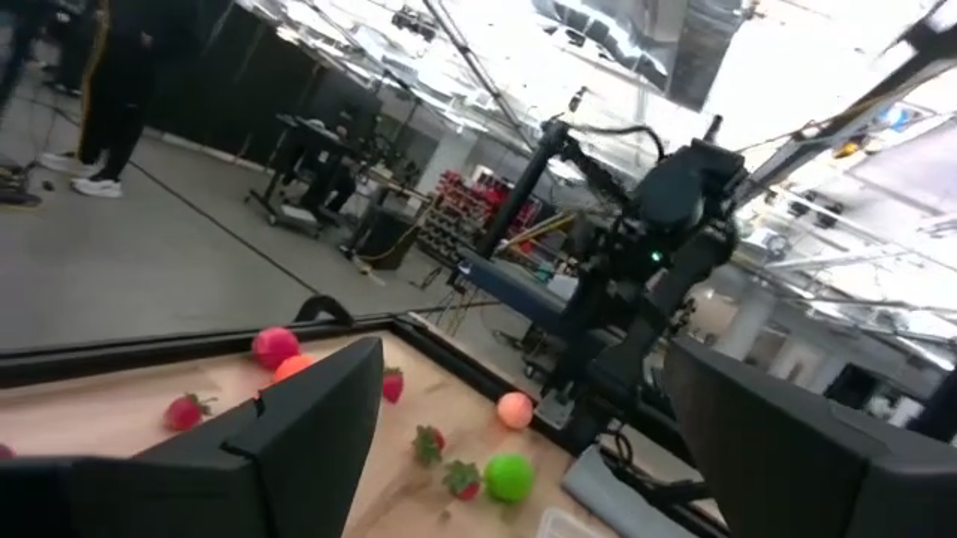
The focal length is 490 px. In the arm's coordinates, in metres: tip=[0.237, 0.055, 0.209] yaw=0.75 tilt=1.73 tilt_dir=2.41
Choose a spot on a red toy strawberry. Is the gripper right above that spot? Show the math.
Red toy strawberry: at (464, 478)
Going straight down, the gripper lands: below the image
Offset right in the image ≈ 0.092 m
Offset up in the image ≈ 0.348 m
Image right, in the arm's axes = (cos(yaw), sin(yaw)) = (cos(0.75), sin(0.75)) = (0.732, 0.682)
Image up, in the arm's axes = (-sin(yaw), cos(yaw)) = (-0.682, 0.732)
Move = offset right × image right + offset up × image up = 0.092 × (0.732, 0.682) + 0.348 × (-0.682, 0.732) = (-0.170, 0.317) m
Goal = tip + move = (0.237, 0.055) + (-0.170, 0.317) = (0.067, 0.372) m
Distance to move = √((-0.170)² + 0.317²) = 0.360 m
Lined up (within 0.02 m)? 0.360 ≥ 0.02, so no
